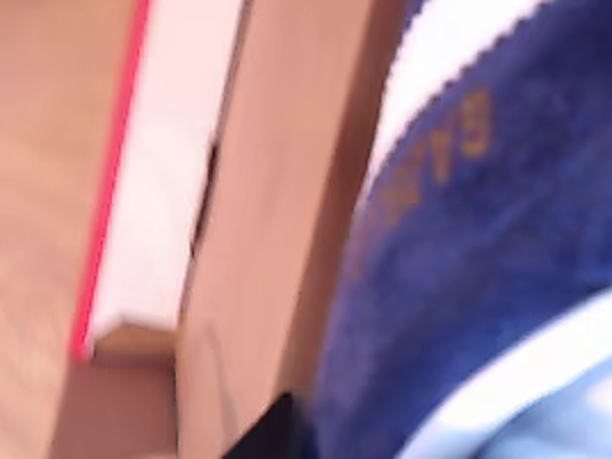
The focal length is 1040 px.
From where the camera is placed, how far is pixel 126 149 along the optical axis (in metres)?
0.40

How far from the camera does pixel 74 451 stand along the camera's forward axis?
0.35m

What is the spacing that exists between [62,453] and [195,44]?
0.521 feet

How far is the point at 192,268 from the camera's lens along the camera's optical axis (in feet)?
1.38

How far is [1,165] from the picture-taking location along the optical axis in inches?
22.49

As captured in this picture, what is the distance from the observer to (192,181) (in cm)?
40.7

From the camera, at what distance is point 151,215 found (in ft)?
1.34

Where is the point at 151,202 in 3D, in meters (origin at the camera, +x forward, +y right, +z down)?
(0.407, -0.060, -0.011)

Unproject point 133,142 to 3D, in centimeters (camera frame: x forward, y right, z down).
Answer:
(40.2, -6.7, -3.4)

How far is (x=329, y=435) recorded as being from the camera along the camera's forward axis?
93 millimetres

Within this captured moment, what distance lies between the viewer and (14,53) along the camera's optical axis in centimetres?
56.7

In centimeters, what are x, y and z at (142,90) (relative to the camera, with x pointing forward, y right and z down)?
(40.0, -6.3, -5.4)

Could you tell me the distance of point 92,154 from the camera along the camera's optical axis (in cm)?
50.1

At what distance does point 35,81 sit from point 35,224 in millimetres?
77

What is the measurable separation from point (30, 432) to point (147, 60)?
223mm
